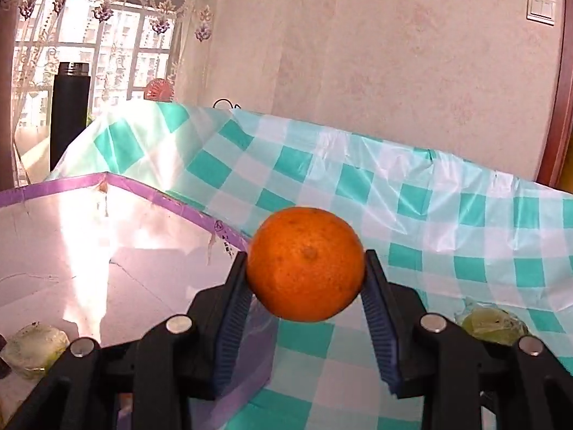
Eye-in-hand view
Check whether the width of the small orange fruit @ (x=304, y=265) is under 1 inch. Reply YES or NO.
NO.

